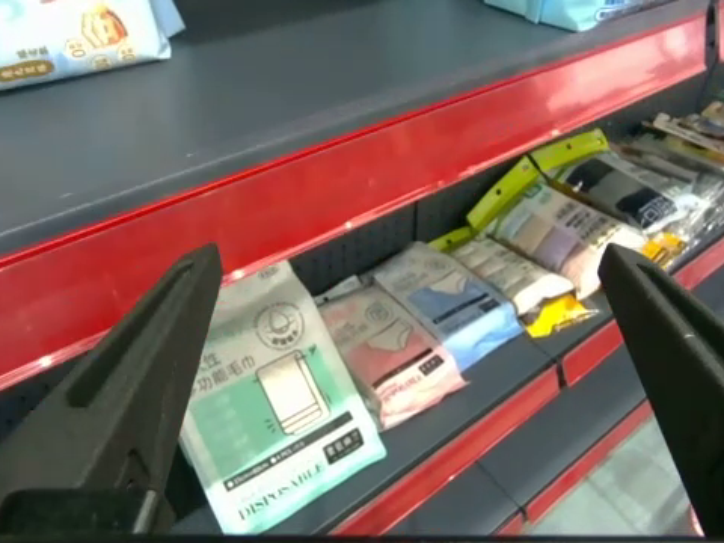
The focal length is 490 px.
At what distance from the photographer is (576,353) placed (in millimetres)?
654

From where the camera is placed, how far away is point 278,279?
1.866ft

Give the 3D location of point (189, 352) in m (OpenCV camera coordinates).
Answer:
(-0.038, 0.018, 0.111)

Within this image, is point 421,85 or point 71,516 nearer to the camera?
point 71,516

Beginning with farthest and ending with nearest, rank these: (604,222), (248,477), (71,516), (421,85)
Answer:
(604,222)
(248,477)
(421,85)
(71,516)

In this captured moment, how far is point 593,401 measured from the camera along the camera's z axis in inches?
40.33

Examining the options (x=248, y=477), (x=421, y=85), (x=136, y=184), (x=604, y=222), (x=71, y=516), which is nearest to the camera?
(x=71, y=516)

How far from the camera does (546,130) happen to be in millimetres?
287

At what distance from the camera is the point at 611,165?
777 millimetres

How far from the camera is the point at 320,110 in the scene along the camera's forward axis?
0.733 ft

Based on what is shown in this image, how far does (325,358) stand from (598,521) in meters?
0.79

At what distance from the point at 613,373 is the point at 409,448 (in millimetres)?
708

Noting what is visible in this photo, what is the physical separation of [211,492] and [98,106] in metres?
0.37

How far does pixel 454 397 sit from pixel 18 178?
51.2 cm

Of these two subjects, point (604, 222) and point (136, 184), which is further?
point (604, 222)

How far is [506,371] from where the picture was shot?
0.63 m

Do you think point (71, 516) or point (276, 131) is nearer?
point (71, 516)

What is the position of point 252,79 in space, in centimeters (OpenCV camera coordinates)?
(-5.7, -10.0, 26.0)

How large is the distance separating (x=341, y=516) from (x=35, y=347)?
1.329 ft

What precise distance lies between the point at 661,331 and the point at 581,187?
734 millimetres

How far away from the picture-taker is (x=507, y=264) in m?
0.71

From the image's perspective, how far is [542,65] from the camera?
0.28m

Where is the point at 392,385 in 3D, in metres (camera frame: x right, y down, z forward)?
(0.036, 0.132, 0.570)
